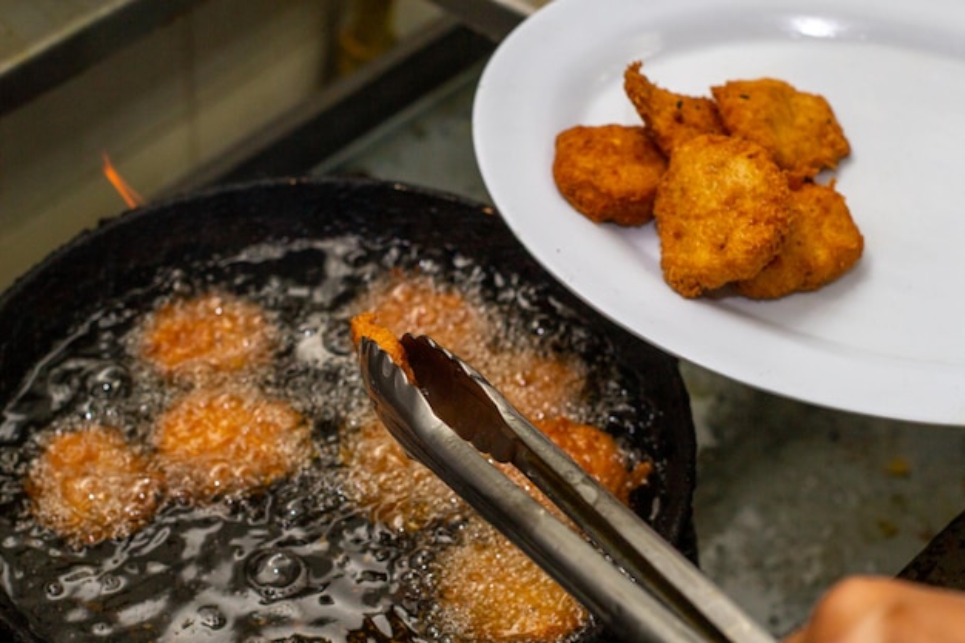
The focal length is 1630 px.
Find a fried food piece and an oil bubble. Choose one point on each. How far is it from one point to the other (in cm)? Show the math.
Fried food piece: at (720, 213), depth ≈ 58.1 cm
Oil bubble: at (276, 574), depth ≈ 58.3 cm
Gap in the image plane ≈ 20.4 cm
Depth gap = 58.3 - 58.1 = 0.2 cm
Distance = √(gap in the image plane² + depth gap²) = √(20.4² + 0.2²) = 20.4 cm
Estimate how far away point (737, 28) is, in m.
0.678
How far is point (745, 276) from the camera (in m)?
0.572
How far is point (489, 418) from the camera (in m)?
0.487
